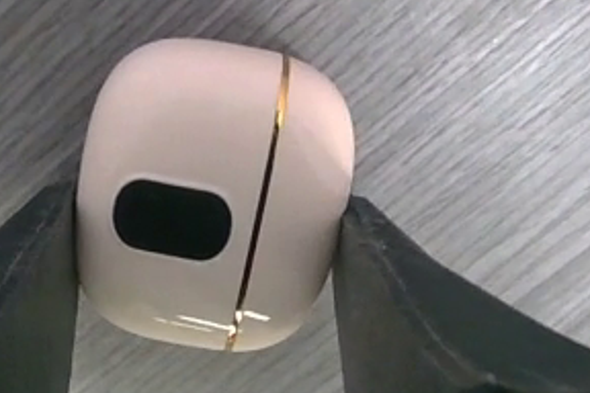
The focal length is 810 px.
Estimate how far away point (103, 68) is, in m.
0.144
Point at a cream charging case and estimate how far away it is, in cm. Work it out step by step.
Location: (222, 146)
Endpoints: (186, 345), (238, 46)
Apparent size = √((238 - 186)² + (345 - 46)²) = 303 px
Actual size ≈ 5.1 cm
Depth = focal length · actual size / apparent size = 810 · 5.1 / 303 = 13.6 cm
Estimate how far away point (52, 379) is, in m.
0.112
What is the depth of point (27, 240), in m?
0.116
